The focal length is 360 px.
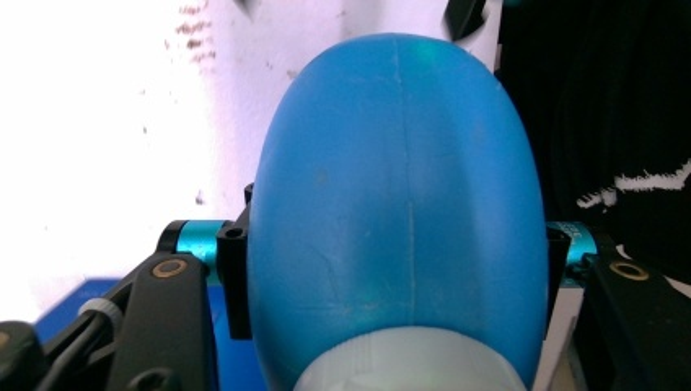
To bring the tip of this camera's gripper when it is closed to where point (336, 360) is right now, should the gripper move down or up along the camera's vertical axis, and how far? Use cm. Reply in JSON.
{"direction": "down", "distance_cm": 1.9}

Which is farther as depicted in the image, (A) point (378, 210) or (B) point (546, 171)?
(B) point (546, 171)

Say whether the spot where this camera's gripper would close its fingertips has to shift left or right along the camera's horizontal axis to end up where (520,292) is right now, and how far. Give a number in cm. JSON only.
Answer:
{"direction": "right", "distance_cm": 2.3}

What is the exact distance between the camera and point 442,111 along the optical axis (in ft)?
0.225

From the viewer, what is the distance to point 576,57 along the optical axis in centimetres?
33.9

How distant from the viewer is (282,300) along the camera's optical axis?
0.215 feet

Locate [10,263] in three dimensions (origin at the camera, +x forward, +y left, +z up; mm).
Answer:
(350, 334, -67)

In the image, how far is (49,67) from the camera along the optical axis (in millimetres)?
284

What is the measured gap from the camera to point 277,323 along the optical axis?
0.066 m

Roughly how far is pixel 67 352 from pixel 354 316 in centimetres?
5.0

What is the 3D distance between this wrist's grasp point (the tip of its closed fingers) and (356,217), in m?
0.050

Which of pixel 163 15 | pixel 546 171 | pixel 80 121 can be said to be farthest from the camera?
pixel 546 171

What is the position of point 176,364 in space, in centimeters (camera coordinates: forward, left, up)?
(5.1, 2.4, -2.4)

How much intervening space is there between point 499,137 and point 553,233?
0.033m

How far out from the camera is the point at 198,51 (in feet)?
0.920

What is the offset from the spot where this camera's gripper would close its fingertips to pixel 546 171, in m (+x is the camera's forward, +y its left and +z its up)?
(0.282, -0.216, 0.034)

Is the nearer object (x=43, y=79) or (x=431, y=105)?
(x=431, y=105)

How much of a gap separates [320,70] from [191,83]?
0.834 ft

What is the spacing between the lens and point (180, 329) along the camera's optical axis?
57mm

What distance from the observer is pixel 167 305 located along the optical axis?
6.2 cm

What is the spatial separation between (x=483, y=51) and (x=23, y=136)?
0.396 m

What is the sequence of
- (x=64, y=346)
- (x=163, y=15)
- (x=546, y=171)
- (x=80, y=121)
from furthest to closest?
(x=546, y=171)
(x=80, y=121)
(x=163, y=15)
(x=64, y=346)

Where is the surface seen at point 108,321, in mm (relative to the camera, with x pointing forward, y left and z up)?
(67, 46, -24)

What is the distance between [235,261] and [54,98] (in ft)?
1.038

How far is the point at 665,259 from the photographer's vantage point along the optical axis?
14.89 inches

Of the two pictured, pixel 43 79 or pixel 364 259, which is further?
pixel 43 79
